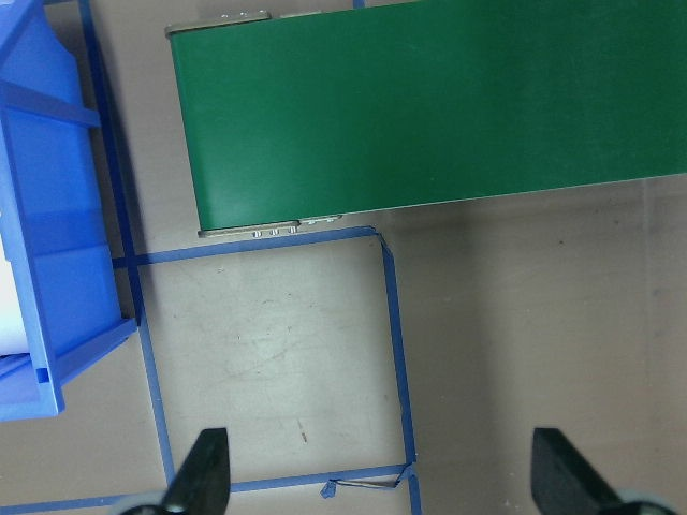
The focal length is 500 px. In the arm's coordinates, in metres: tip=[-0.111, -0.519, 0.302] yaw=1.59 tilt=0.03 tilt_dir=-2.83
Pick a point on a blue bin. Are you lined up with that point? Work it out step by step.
Blue bin: at (60, 317)
Spot straight below the gripper: (364, 291)
Offset right in the picture ≈ -0.229 m
Offset up in the picture ≈ 0.001 m
Picture right, in the arm's axes = (cos(yaw), sin(yaw)) = (cos(1.59), sin(1.59)) = (-0.019, 1.000)
Picture up, in the arm's axes = (-sin(yaw), cos(yaw)) = (-1.000, -0.019)
Move = offset right × picture right + offset up × picture up = -0.229 × (-0.019, 1.000) + 0.001 × (-1.000, -0.019) = (0.003, -0.229) m
Goal = tip + move = (-0.111, -0.519) + (0.003, -0.229) = (-0.108, -0.748) m
Distance to move = √(0.003² + (-0.229)²) = 0.229 m
Lined up (within 0.02 m)? 0.229 ≥ 0.02, so no
